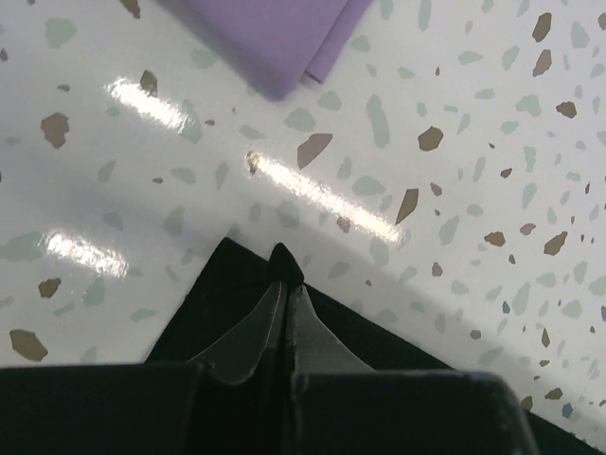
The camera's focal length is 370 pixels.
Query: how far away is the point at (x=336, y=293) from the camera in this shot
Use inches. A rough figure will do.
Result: 9
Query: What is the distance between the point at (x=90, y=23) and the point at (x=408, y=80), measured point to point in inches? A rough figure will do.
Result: 7
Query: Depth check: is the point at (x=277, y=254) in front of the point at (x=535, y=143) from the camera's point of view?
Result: Yes
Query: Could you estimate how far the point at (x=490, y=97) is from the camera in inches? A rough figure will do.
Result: 10
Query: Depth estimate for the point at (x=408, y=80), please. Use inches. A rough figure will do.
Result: 9
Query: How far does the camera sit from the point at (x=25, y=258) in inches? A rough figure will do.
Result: 7
